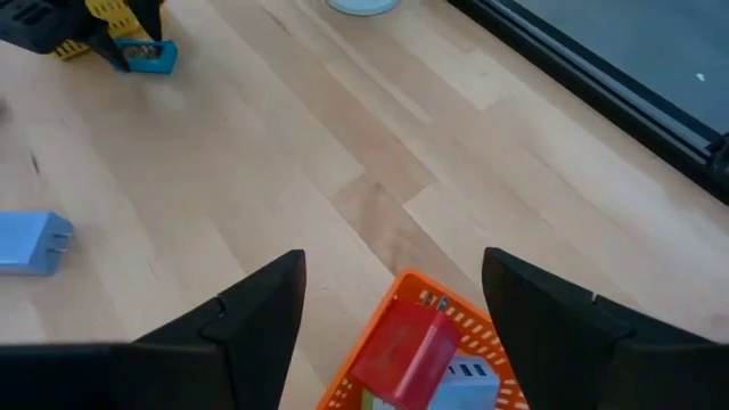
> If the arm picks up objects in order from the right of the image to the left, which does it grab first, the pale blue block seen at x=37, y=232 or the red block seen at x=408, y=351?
the red block
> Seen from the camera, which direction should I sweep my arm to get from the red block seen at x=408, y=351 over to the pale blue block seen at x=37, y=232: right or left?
left
